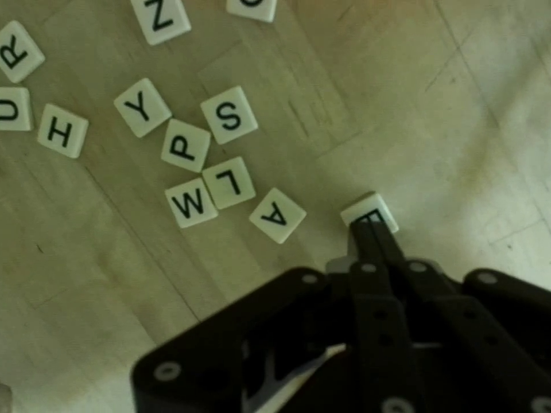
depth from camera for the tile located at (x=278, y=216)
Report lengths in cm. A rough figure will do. 18 cm from the camera.
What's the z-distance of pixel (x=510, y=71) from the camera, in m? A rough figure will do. It's roughly 0.16 m from the lens.
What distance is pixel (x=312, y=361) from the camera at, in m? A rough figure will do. 0.12 m from the camera.
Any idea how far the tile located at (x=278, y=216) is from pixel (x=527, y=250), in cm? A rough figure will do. I'd say 11 cm.
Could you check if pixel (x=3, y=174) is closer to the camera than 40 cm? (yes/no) yes
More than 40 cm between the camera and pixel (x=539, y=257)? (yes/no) no
